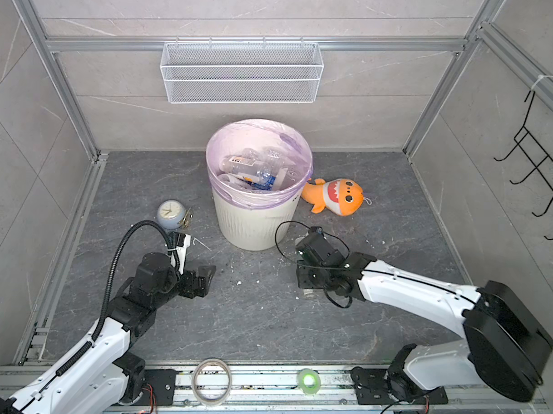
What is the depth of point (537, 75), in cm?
71.5
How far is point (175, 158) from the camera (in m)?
1.21
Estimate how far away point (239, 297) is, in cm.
89.0
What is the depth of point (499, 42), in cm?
82.6
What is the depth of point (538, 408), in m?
0.73
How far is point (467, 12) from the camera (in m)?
0.88
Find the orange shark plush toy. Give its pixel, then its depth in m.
(340, 197), 0.999 m
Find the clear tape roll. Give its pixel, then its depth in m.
(211, 383), 0.770 m
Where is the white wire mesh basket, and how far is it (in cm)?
(209, 77), 95.2 cm
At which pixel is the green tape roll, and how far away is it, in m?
(309, 382), 0.766 m
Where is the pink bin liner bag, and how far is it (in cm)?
(253, 164), 84.9 cm
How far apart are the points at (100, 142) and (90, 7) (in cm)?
49.4
